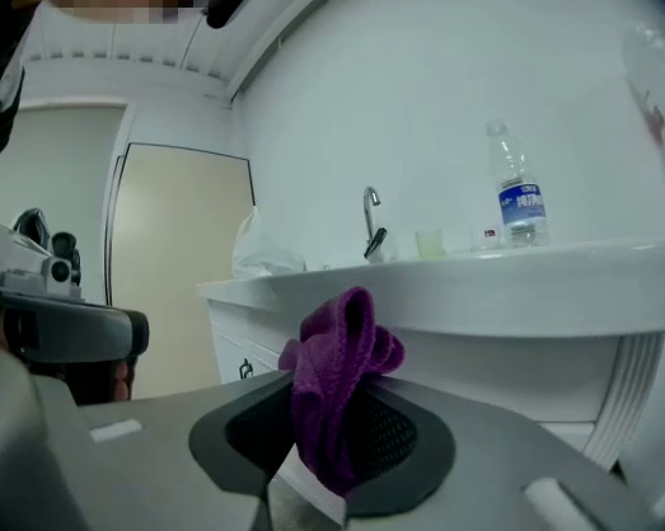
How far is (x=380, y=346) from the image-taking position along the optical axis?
0.312ft

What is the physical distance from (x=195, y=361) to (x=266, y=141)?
1.53 m

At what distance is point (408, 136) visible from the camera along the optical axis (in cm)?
59.7

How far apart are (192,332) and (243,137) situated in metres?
1.69

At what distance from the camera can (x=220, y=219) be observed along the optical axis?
3.892 ft

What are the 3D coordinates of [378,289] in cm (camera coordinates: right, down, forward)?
(3.4, 1.7, 14.0)

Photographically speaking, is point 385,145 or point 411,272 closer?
point 411,272

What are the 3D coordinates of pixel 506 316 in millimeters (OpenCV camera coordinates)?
(97, 27, 82)

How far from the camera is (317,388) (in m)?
0.07

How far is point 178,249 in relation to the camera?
959mm

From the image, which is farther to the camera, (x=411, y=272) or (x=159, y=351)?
(x=159, y=351)

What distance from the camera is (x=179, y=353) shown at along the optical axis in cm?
82.2

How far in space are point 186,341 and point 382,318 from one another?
118.5 centimetres

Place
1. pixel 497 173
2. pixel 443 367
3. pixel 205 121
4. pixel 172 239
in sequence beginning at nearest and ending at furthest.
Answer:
pixel 443 367
pixel 497 173
pixel 172 239
pixel 205 121

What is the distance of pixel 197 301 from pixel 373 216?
1049 mm

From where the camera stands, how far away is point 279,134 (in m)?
1.15

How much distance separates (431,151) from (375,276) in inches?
25.10

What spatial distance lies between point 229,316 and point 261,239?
1.000 ft

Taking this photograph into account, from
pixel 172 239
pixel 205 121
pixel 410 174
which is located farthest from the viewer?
pixel 205 121

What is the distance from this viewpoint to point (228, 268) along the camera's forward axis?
1151mm

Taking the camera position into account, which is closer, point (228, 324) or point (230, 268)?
point (228, 324)

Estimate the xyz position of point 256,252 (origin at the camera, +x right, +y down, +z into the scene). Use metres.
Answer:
(-0.281, -0.051, 0.681)

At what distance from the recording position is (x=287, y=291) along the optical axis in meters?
0.22
